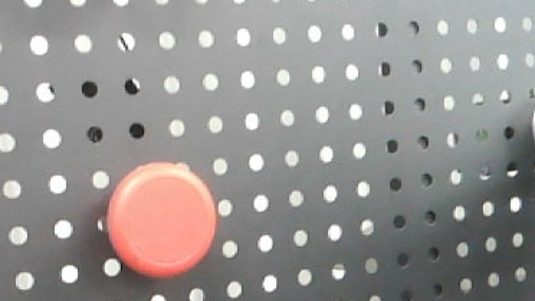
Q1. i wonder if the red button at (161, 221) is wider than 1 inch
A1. Yep

